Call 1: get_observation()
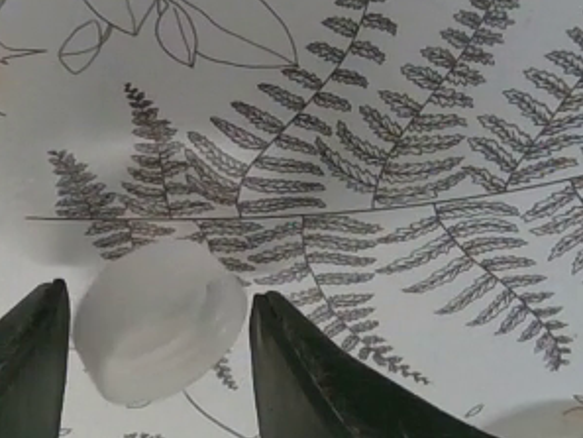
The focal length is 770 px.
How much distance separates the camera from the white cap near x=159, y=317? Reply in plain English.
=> The depth is 150mm.
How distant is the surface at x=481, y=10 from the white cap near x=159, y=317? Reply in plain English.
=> My estimate is 80mm.
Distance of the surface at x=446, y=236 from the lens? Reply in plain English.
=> It's 157mm away.
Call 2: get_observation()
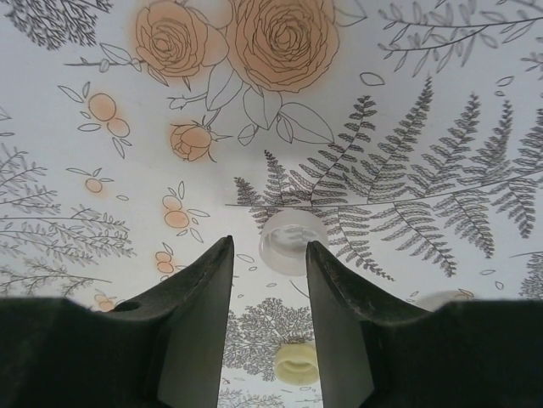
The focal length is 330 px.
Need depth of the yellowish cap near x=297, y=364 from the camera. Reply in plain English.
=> Maybe 220mm.
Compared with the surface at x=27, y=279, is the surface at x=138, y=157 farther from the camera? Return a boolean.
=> False
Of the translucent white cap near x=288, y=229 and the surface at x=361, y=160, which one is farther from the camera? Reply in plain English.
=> The translucent white cap near x=288, y=229 is farther.
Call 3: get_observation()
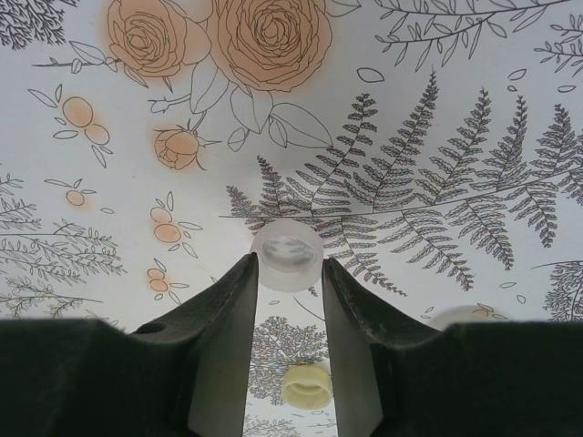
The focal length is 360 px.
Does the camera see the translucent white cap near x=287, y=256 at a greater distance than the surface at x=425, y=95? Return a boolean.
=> True
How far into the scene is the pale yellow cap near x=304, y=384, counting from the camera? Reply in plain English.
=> Maybe 218mm.
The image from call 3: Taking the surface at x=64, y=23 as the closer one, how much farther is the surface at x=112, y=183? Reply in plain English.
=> 35mm behind.
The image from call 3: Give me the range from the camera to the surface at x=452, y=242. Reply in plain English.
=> I'd estimate 153mm.
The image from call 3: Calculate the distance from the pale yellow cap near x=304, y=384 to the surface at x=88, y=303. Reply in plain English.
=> Roughly 135mm in a straight line.
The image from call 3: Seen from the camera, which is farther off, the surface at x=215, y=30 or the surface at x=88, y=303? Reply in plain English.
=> The surface at x=88, y=303 sits farther back.
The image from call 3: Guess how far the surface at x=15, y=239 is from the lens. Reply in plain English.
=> 178mm.
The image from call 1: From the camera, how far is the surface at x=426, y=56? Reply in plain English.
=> The surface at x=426, y=56 sits about 134mm away.
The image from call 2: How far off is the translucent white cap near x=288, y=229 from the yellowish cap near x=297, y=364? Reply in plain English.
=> 109mm or so.
